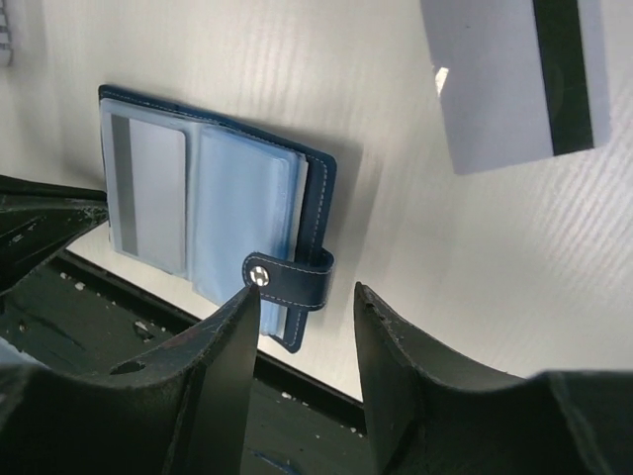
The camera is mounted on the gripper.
- How far sideways must you move the gripper to be aligned with the small strap? Report lengths in m. Digits only. Use signs: + is left.
= 0.004
- Measure the sideways offset of the card holder near (219, 202) from the jaws. Report lengths in m. Digits only. Positive means left.
= 0.046
- With 0.14 metres more along my pointing direction, would I still be short of the card holder near (219, 202)?
= no
